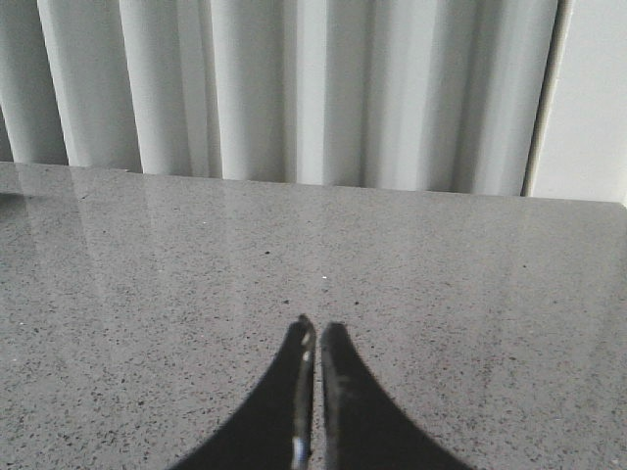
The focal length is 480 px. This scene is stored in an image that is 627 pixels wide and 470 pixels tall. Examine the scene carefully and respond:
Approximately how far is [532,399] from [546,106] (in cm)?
41.5

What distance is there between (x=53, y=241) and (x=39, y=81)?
0.315m

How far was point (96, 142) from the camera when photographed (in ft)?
2.380

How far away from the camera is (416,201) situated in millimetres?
636

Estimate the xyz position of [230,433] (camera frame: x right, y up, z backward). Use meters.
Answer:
(-0.013, -0.030, -0.070)

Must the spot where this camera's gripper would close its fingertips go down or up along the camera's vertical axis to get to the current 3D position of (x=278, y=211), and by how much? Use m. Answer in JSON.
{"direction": "up", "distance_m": 0.049}

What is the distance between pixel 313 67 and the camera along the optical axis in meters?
0.615

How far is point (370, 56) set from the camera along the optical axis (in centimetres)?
61.9

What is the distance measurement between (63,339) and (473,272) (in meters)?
0.357

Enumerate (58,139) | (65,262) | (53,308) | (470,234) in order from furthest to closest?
(58,139)
(470,234)
(65,262)
(53,308)

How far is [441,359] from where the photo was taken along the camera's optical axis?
34.6 centimetres

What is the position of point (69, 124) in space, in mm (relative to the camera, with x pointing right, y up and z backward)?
(-366, 147, -714)

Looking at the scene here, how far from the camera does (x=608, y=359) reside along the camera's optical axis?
350 millimetres

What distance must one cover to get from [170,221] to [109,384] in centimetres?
26.7

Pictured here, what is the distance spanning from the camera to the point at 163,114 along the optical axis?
68.3cm

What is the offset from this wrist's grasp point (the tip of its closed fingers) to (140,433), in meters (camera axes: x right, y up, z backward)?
(-0.104, -0.091, -0.167)

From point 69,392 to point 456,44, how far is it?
54.1 centimetres

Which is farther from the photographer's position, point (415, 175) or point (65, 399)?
point (415, 175)

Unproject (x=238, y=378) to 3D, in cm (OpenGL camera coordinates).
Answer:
(-5.3, -10.4, -32.7)

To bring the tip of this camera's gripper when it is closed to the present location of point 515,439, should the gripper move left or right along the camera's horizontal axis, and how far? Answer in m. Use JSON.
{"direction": "right", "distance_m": 0.116}

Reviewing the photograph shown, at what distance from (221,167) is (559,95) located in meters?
0.455

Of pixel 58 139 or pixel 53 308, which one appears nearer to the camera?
pixel 53 308

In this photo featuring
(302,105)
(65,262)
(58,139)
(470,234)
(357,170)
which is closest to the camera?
(65,262)

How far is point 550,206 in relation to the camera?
24.57 inches

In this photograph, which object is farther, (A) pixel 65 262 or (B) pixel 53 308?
(A) pixel 65 262

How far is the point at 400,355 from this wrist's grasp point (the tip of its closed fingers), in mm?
249

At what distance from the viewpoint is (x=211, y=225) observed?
55.4cm
